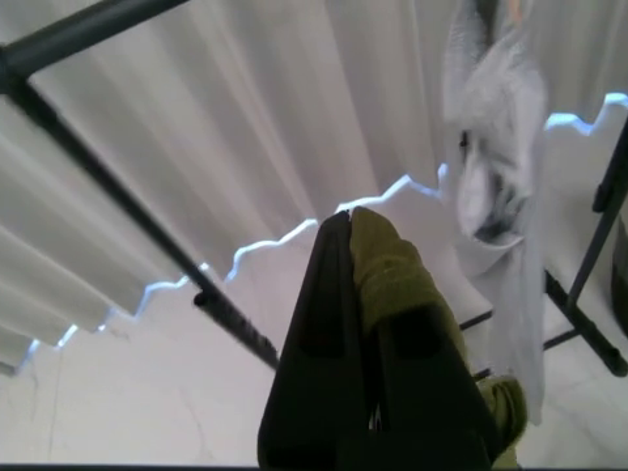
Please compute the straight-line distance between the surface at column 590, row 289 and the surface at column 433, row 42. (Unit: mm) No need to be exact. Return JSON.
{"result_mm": 822}

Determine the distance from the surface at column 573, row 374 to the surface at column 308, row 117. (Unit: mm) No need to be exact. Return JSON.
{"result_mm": 1004}

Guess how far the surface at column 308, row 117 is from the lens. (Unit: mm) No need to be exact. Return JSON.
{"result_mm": 1243}

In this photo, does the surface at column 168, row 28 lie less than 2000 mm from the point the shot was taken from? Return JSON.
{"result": true}

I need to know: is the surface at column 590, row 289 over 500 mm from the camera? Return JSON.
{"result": true}

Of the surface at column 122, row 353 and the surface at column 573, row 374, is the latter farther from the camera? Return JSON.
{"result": false}

